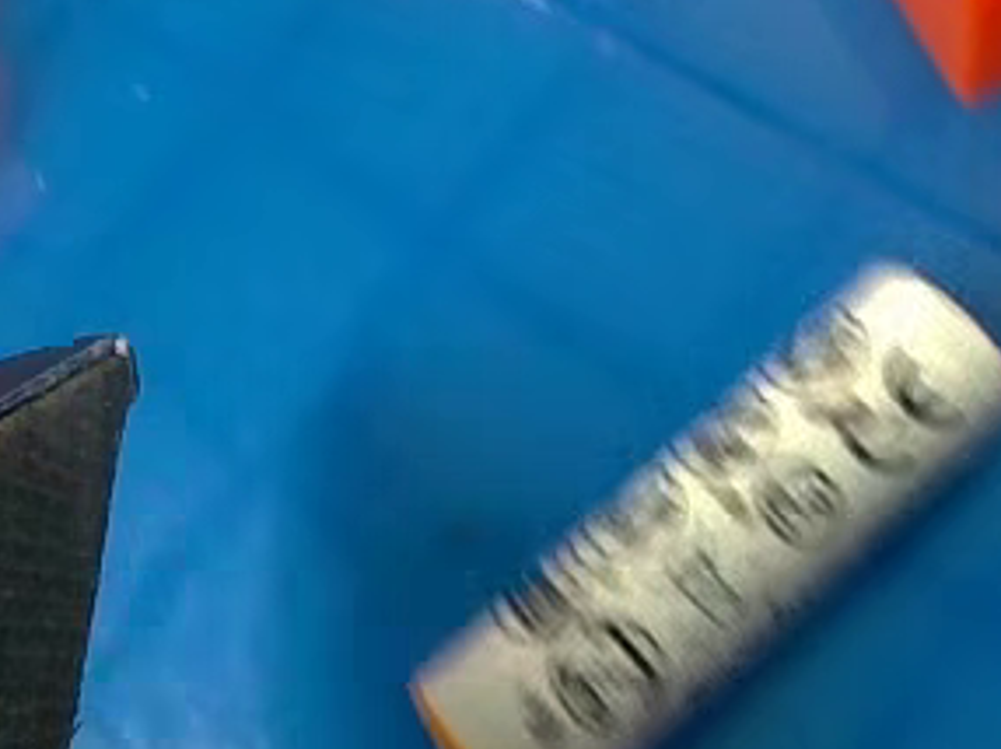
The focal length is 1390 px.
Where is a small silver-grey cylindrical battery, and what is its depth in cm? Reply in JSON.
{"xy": [722, 547], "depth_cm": 9.8}
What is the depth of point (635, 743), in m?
0.10
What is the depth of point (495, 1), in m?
0.14
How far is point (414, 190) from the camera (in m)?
0.13
